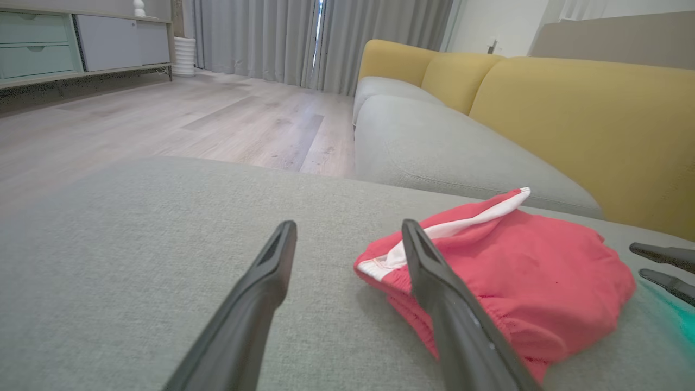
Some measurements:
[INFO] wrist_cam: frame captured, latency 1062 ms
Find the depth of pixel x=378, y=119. 99.0 cm
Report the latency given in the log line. The log line gives a latency of 1062 ms.
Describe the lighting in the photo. Bright, soft indoor light
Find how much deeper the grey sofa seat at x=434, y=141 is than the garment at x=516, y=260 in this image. 48.9 cm
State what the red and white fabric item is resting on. The red and white fabric item is resting on a grey upholstered surface.
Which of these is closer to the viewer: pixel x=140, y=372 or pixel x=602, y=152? pixel x=140, y=372
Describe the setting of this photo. It is an indoor living area with a sofa, a wooden floor, grey curtains and a low cabinet.
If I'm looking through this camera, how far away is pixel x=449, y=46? 278.6 cm
